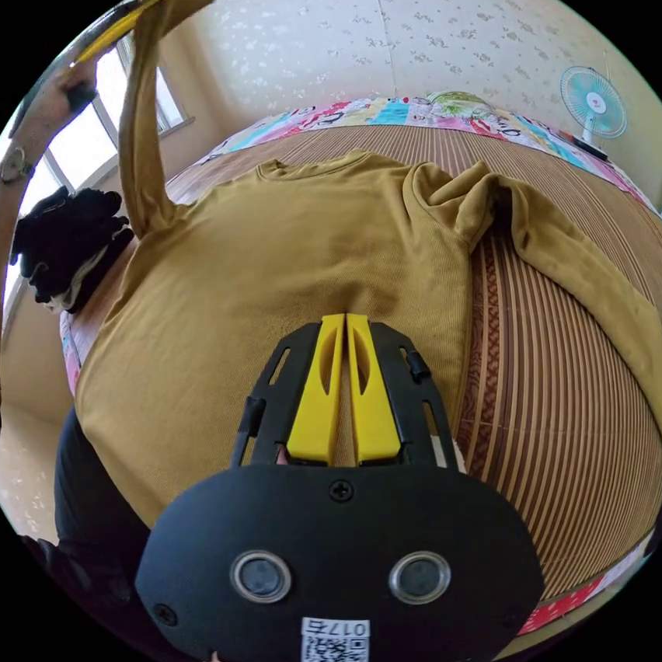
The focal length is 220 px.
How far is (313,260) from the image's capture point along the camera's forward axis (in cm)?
19.1

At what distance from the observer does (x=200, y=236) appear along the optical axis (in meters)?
0.269

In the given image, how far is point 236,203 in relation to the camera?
0.293m

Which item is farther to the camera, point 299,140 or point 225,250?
point 299,140

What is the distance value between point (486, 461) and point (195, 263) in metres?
0.341

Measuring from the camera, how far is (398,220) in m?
0.196

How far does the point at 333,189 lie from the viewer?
249mm

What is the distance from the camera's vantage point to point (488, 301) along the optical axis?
0.142m

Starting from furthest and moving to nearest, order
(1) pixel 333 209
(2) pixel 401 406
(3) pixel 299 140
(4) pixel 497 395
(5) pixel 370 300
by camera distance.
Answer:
(3) pixel 299 140, (1) pixel 333 209, (5) pixel 370 300, (4) pixel 497 395, (2) pixel 401 406

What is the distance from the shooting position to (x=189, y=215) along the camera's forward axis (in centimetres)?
31.5

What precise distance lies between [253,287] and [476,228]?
209 millimetres

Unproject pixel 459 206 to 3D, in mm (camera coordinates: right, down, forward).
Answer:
(123, -119, 165)

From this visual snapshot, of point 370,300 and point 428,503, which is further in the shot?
point 370,300

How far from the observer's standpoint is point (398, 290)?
16.1 cm

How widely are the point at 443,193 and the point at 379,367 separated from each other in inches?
8.33

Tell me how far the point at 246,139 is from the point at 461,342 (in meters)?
1.192

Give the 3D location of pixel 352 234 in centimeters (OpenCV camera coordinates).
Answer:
(2.0, -9.4, 19.9)

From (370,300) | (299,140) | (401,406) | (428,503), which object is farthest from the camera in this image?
(299,140)

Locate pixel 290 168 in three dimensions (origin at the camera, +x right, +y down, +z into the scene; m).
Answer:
(-0.078, -0.298, 0.329)

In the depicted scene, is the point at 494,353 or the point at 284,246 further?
the point at 284,246

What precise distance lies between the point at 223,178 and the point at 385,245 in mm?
539

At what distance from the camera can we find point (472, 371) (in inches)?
4.95

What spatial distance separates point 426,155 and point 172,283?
0.466m
